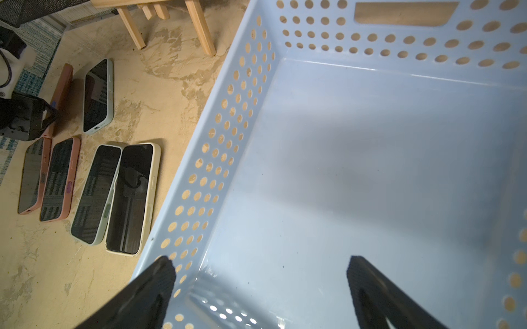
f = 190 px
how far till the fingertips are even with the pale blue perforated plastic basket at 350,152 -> 11.5 cm.
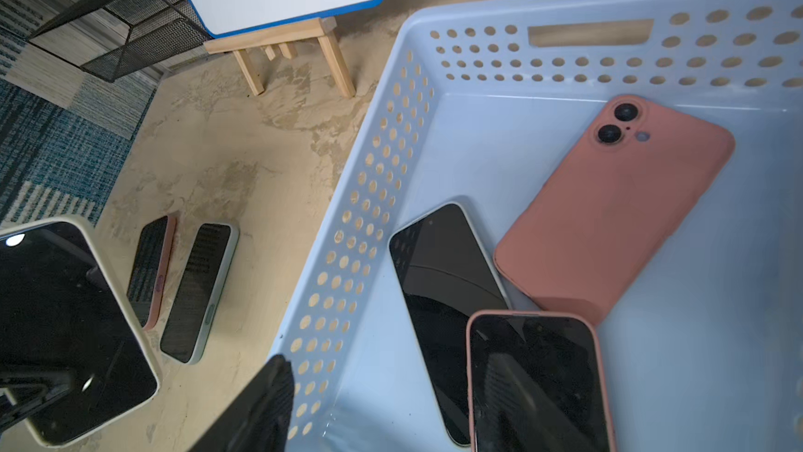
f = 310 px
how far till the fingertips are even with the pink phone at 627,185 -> 12.6 cm.
